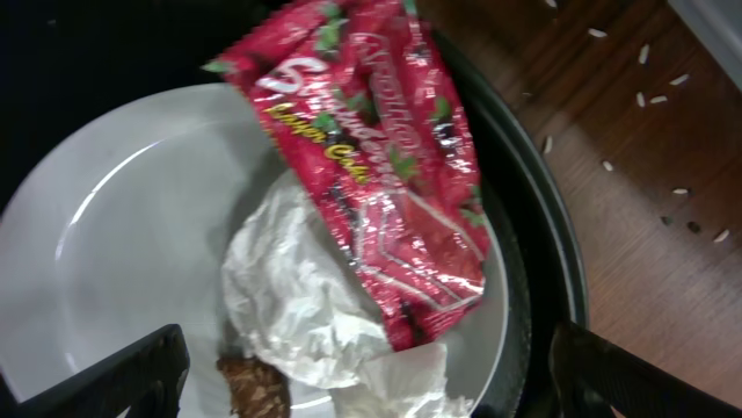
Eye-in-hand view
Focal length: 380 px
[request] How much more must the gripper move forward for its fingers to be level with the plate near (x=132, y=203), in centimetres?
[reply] 5.4 centimetres
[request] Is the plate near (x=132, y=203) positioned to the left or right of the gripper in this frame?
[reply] left
